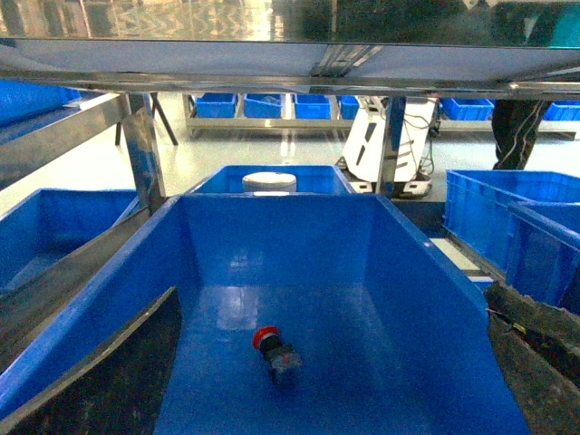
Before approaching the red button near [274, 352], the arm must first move 34 millimetres to the left and 289 millimetres down.
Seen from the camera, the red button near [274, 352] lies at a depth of 444 millimetres.
